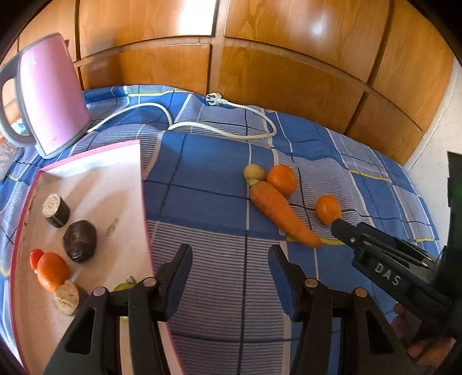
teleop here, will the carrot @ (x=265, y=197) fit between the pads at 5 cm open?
yes

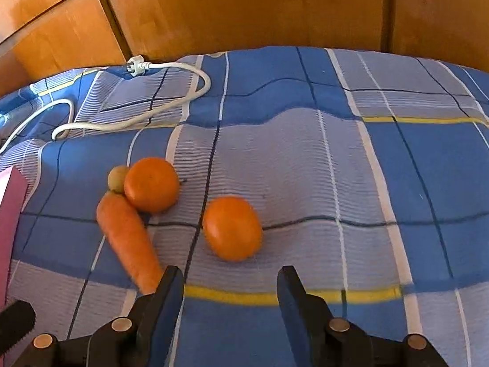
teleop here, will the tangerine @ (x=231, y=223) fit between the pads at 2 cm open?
no

